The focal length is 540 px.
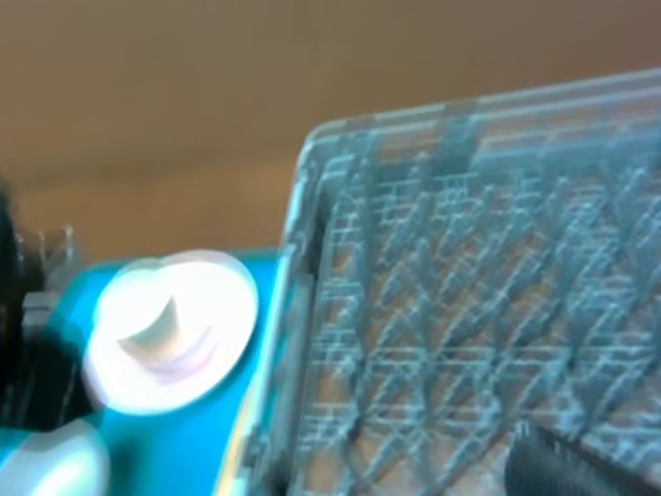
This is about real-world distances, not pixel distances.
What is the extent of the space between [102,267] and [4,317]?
15.75 inches

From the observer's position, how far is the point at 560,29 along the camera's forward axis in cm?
58.9

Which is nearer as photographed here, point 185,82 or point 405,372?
point 405,372

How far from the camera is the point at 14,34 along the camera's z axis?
629 millimetres

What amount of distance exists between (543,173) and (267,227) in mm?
291

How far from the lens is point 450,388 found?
437mm

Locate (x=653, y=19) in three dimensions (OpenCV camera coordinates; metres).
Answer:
(0.309, -0.222, 0.576)

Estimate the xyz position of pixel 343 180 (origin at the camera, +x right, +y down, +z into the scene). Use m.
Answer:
(0.012, -0.070, 0.570)

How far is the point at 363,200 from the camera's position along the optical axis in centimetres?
56.2

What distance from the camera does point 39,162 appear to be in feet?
2.626

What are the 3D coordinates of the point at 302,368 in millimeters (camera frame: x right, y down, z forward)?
(-25, 100, 449)

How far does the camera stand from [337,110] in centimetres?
68.1

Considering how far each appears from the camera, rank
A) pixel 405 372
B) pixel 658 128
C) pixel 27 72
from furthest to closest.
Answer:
pixel 27 72 → pixel 658 128 → pixel 405 372

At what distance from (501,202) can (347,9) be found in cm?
25.7

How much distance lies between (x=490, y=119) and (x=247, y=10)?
0.283m

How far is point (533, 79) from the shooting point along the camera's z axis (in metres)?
0.633

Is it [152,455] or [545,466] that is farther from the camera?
[152,455]

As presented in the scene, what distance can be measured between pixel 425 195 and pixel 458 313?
0.136 m

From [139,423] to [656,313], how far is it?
439 mm

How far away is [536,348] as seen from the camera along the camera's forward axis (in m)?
0.443

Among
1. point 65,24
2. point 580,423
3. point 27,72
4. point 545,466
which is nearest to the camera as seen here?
point 545,466

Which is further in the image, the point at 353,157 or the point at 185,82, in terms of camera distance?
the point at 185,82

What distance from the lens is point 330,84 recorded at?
0.652m
